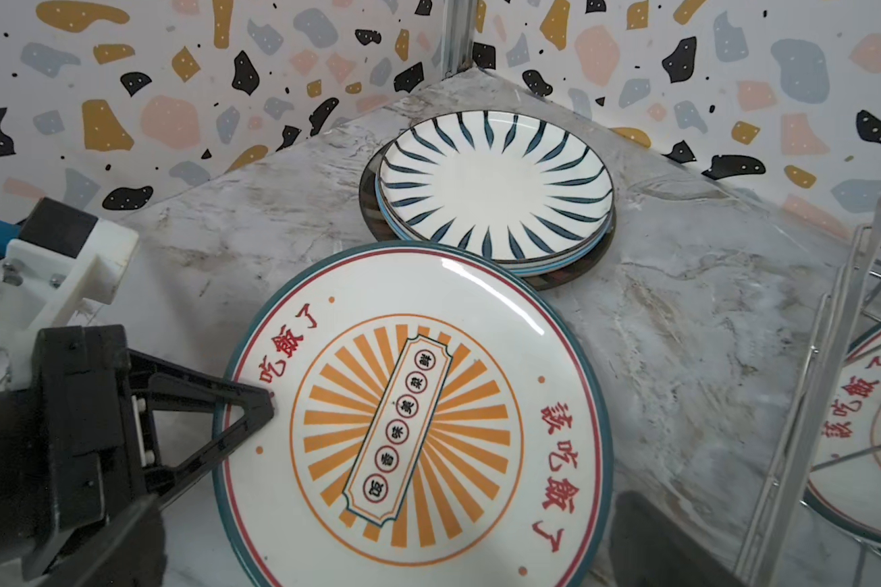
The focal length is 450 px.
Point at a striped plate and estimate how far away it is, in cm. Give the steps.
Location: (495, 184)
Endpoints: (387, 150), (607, 217)
Apparent span = sqrt((607 - 387)^2 + (217 - 150)^2) = 230 px
Physical span: about 20.1 cm
Distance from the camera = focal length * physical span / apparent span = 450 * 20.1 / 230 = 39.3 cm
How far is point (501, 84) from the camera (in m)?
0.61
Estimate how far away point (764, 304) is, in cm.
35.7
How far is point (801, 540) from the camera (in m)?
0.25
